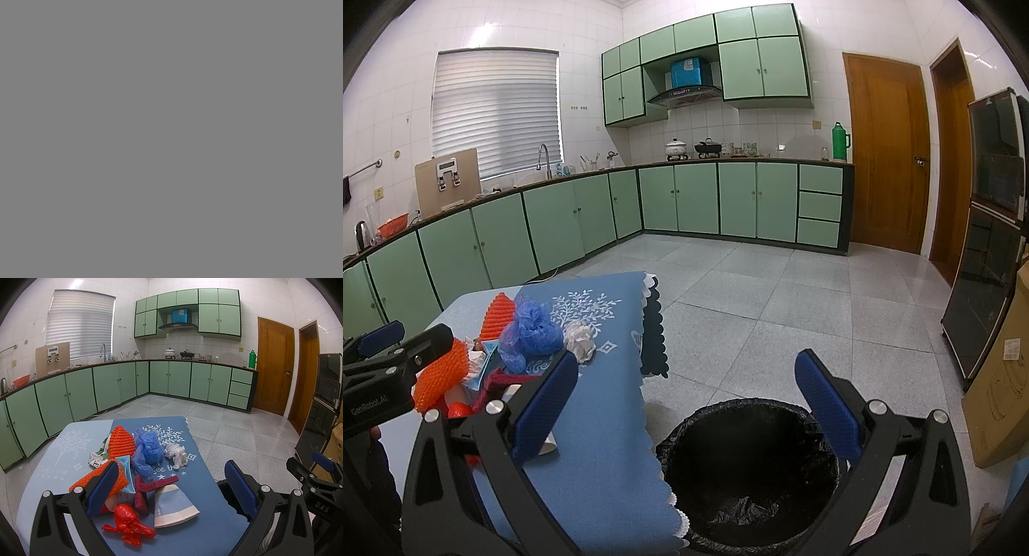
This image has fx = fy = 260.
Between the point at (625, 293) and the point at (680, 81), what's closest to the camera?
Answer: point at (625, 293)
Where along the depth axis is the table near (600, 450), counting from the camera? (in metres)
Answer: 0.22
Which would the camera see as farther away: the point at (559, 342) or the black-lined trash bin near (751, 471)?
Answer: black-lined trash bin near (751, 471)
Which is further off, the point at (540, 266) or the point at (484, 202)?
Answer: point at (540, 266)
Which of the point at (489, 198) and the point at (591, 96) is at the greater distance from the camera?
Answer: point at (591, 96)
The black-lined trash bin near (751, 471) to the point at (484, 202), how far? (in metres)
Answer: 2.00
